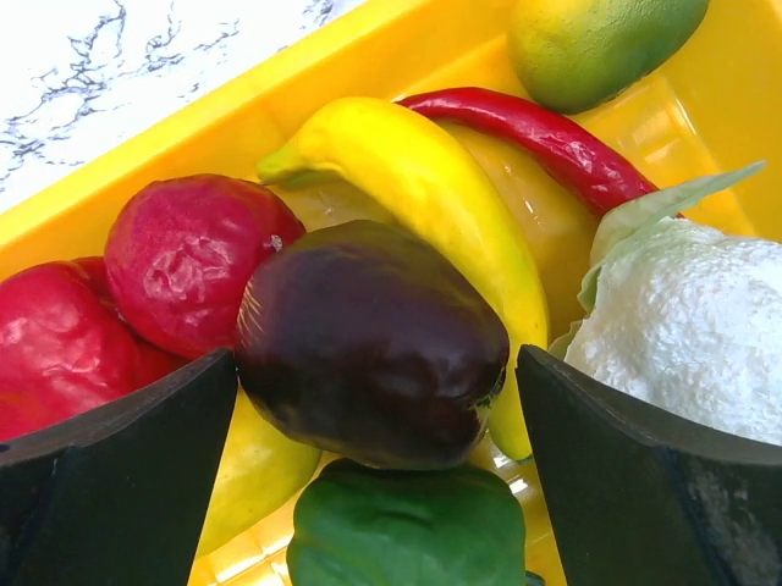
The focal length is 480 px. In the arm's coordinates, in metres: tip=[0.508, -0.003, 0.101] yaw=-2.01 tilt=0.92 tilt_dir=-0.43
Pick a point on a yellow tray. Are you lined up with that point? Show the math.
Yellow tray: pixel (701, 116)
Where the gripper would land if it went straight down: (374, 358)
Offset right in the picture ≈ 0.148 m
Offset up in the picture ≈ 0.104 m
Picture right, in the arm's axes = (cos(yaw), sin(yaw)) = (cos(-2.01), sin(-2.01)) = (-0.425, -0.905)
Picture up, in the arm's axes = (-sin(yaw), cos(yaw)) = (0.905, -0.425)
Move = offset right × picture right + offset up × picture up = 0.148 × (-0.425, -0.905) + 0.104 × (0.905, -0.425) = (0.031, -0.178) m
Goal = tip + move = (0.508, -0.003) + (0.031, -0.178) = (0.539, -0.181) m
Distance to move = √(0.031² + (-0.178)²) = 0.181 m
Lined up (within 0.02 m)? 0.181 ≥ 0.02, so no
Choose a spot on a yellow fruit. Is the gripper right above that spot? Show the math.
Yellow fruit: pixel (264, 469)
Where the gripper would land if it went straight down: (374, 358)
Offset right in the picture ≈ -0.042 m
Offset up in the picture ≈ -0.042 m
Picture right, in the arm's axes = (cos(yaw), sin(yaw)) = (cos(-2.01), sin(-2.01)) = (-0.425, -0.905)
Picture up, in the arm's axes = (-sin(yaw), cos(yaw)) = (0.905, -0.425)
Move = offset right × picture right + offset up × picture up = -0.042 × (-0.425, -0.905) + (-0.042) × (0.905, -0.425) = (-0.020, 0.056) m
Goal = tip + move = (0.508, -0.003) + (-0.020, 0.056) = (0.488, 0.053) m
Distance to move = √((-0.020)² + 0.056²) = 0.059 m
Lined up (within 0.02 m)? 0.059 ≥ 0.02, so no
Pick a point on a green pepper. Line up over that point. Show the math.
Green pepper: pixel (370, 525)
Where the gripper would land if it went straight down: (374, 358)
Offset right in the picture ≈ -0.003 m
Offset up in the picture ≈ -0.061 m
Picture right, in the arm's axes = (cos(yaw), sin(yaw)) = (cos(-2.01), sin(-2.01)) = (-0.425, -0.905)
Picture up, in the arm's axes = (-sin(yaw), cos(yaw)) = (0.905, -0.425)
Move = offset right × picture right + offset up × picture up = -0.003 × (-0.425, -0.905) + (-0.061) × (0.905, -0.425) = (-0.054, 0.029) m
Goal = tip + move = (0.508, -0.003) + (-0.054, 0.029) = (0.454, 0.026) m
Distance to move = √((-0.054)² + 0.029²) = 0.061 m
Already lined up (within 0.02 m)? 0.061 ≥ 0.02, so no
